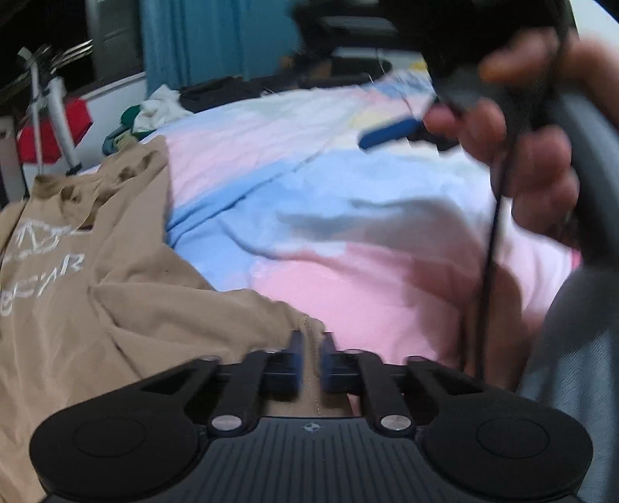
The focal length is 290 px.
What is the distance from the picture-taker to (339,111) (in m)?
0.509

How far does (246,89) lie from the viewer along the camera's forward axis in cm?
118.4

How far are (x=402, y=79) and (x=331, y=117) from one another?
70.2cm

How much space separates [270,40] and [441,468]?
2.172m

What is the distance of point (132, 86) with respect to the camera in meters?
1.167

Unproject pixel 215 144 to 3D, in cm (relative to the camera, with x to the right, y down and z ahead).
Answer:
(-14.0, -17.3, 37.2)

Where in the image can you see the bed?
(348, 216)

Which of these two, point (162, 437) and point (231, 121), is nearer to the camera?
point (162, 437)

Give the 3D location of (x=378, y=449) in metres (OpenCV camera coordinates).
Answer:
(0.014, 0.039, 0.050)

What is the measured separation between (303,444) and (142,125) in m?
1.344

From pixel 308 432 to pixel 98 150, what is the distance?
178.8 centimetres

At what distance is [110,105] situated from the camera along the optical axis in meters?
1.128

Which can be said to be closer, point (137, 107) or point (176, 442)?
point (176, 442)

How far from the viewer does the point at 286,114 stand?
1.594 feet

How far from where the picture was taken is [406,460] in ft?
0.152

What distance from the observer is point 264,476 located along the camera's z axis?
0.143 feet

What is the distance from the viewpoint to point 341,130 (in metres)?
0.415

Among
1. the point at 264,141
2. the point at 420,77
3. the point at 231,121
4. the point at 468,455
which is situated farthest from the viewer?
the point at 420,77
